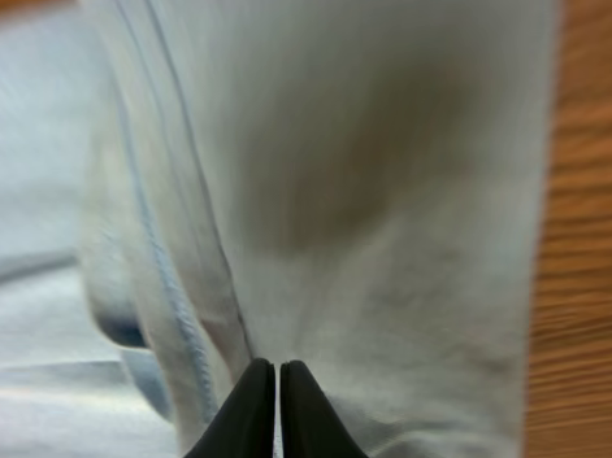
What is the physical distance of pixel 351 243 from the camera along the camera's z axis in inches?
5.40

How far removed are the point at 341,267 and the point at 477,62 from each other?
71mm

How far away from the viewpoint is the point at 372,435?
0.167 meters

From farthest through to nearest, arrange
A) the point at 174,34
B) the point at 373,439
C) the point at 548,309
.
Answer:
the point at 373,439 > the point at 548,309 > the point at 174,34

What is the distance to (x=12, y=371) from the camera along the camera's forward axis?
174 mm

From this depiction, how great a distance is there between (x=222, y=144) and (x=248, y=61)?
0.084 feet

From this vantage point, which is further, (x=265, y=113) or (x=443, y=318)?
(x=443, y=318)

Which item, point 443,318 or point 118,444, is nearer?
point 443,318

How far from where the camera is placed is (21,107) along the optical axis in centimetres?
13.0

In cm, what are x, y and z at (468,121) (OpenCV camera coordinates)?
(4.5, -3.0, 12.0)

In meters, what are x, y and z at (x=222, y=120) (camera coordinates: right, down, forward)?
(-0.025, -0.033, 0.125)

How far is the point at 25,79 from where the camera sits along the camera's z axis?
12.7 cm

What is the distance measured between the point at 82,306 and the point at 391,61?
13.9 cm

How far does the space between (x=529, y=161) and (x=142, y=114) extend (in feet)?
0.377

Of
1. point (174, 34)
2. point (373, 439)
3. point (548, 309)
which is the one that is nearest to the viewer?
point (174, 34)

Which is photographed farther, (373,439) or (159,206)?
(373,439)

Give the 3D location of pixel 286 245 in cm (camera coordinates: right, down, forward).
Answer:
(-0.7, 0.6, 14.0)

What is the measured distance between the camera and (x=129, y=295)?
0.496 ft

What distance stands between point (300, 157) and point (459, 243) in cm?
5.6

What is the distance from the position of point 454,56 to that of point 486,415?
127mm

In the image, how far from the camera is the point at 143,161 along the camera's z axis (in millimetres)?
131

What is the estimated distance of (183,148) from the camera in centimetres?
12.9

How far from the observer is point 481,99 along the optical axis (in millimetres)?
118
